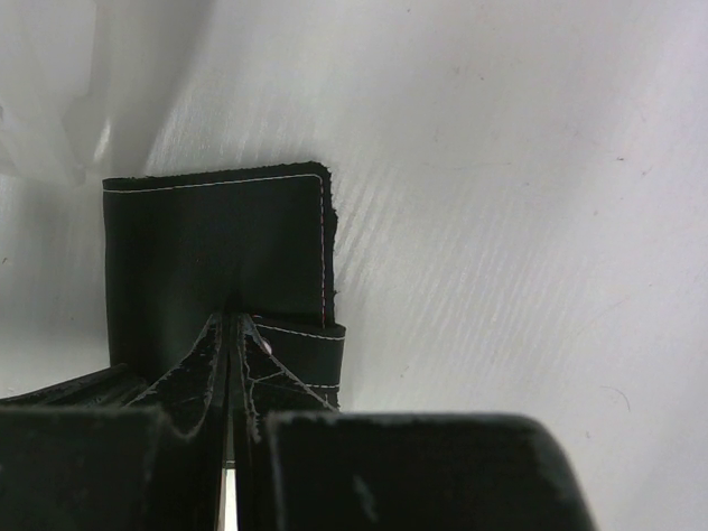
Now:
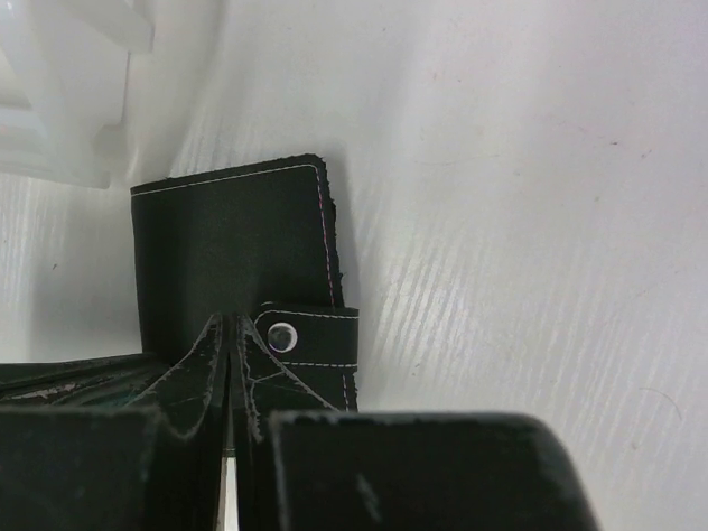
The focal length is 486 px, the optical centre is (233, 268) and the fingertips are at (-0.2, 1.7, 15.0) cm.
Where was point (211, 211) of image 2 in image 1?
[198, 218]
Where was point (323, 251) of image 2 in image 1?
[319, 268]
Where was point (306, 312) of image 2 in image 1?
[293, 330]
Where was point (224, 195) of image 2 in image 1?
[215, 201]
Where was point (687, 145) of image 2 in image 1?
[686, 165]
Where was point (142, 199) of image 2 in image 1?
[118, 198]
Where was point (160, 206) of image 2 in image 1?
[139, 207]
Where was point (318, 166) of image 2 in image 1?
[323, 176]
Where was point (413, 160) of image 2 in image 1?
[424, 163]
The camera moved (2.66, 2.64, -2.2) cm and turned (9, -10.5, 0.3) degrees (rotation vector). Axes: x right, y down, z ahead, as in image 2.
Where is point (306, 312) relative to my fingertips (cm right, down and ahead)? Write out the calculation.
In image 1: (293, 330)
Lens distortion: small
Without the rotation = (293, 330) rotated by (-9, 10.5, -0.3) degrees = (391, 414)
Shift in y = 414 - 312 = 102 px
Pixels from centre = 414 - 268 = 146 px
Depth = (focal length · move down - pixels from centre · move ahead) / shift = (486 · 2.64 - 146 · (-2.2)) / 102 = (1283.04 - (-321.2)) / 102 = 1604.24 / 102 = 15.7 cm
Right of the camera = (x - centre x) · depth / focal length = (306 - 233) · 15.7 / 486 = 2.4 cm
Down from the camera = (y - centre y) · depth / focal length = (312 - 268) · 15.7 / 486 = 1.4 cm
Offset = (right, down, depth) - fingertips = (2.4, 1.4, 15.7) - (-0.2, 1.7, 15.0) = (2.6, -0.3, 0.7) cm
If I closed now, would that point be between the fingertips? maybe
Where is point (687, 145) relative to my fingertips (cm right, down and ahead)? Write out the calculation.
In image 1: (686, 165)
Lens distortion: small
Without the rotation = (686, 165) rotated by (-9, 10.5, -0.3) degrees = (873, 226)
Shift in x = 873 - 687 = 186 px
Pixels from centre = 873 - 233 = 640 px
Depth = (focal length · move right - pixels from centre · move ahead) / shift = (486 · 2.66 - 640 · (-2.2)) / 186 = (1292.76 - (-1408)) / 186 = 2700.76 / 186 = 14.5 cm
Right of the camera ≈ 13.7 cm
Down from the camera ≈ -3.7 cm
Offset = (right, down, depth) - fingertips = (13.7, -3.7, 14.5) - (-0.2, 1.7, 15.0) = (13.9, -5.4, -0.5) cm
If I closed now, would that point be between the fingertips? no
